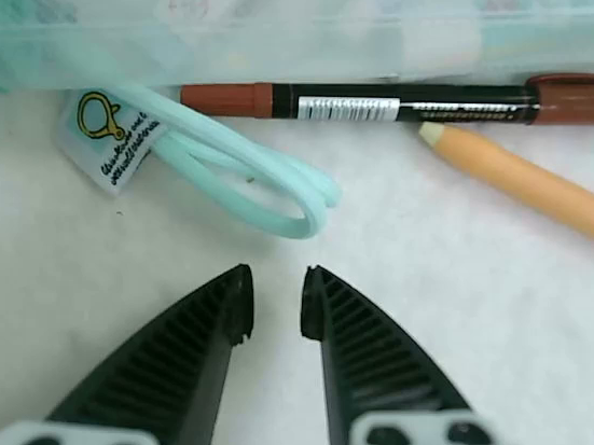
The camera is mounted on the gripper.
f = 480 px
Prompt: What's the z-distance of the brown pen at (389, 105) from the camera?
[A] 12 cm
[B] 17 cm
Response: B

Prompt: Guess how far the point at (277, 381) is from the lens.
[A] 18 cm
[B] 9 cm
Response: A

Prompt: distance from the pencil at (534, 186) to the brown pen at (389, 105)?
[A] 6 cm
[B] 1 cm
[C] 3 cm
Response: A

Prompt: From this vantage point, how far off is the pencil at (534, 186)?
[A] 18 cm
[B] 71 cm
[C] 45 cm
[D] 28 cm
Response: A

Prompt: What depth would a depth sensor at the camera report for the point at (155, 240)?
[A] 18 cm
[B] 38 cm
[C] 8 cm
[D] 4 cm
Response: A

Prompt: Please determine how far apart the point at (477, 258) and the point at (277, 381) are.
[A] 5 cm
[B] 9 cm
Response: B

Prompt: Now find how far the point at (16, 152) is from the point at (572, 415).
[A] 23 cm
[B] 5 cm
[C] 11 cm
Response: A

